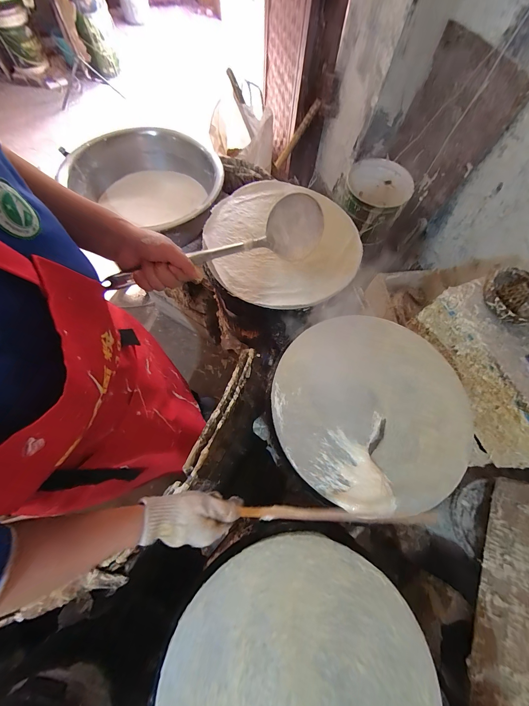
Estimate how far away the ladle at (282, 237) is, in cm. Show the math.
Endpoints: (105, 291), (311, 197)
Real size ≈ 34.0 cm
Size in the image = sqrt((311 - 105)^2 + (291 - 197)^2) = 226 px
Focal length ≈ 280 px
Depth = focal length * real size / size in the image = 280 * 34.0 / 226 = 42.1 cm
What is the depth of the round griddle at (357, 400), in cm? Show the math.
Endpoints: (271, 416), (473, 418)
Real size ≈ 38.6 cm
Size in the image = sqrt((473 - 271)^2 + (418 - 416)^2) = 202 px
Depth = focal length * real size / size in the image = 280 * 38.6 / 202 = 53.5 cm
